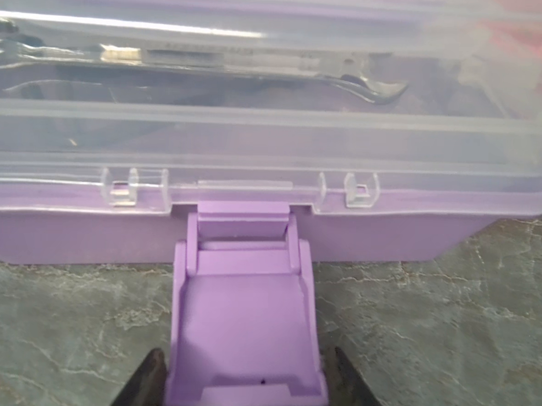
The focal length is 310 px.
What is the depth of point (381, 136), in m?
0.092
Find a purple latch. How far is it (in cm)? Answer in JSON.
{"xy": [276, 375], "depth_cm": 8.6}
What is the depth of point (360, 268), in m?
0.179
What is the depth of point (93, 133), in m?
0.085
